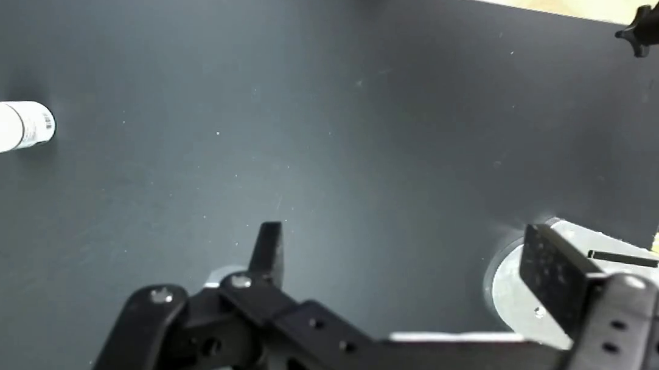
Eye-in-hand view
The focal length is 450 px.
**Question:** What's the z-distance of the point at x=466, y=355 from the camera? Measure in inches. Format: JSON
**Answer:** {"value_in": 3.6}

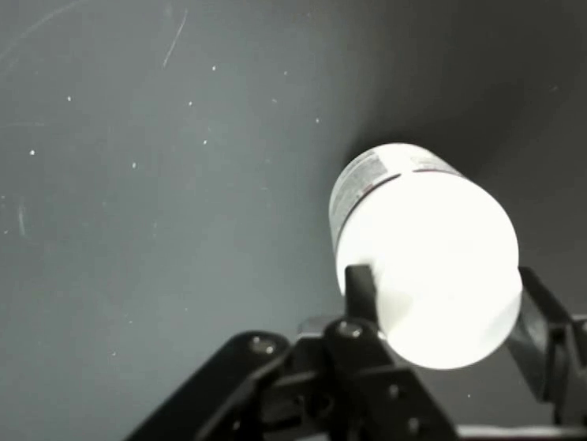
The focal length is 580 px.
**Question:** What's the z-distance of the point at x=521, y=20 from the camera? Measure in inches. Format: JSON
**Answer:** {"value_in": 9.3}

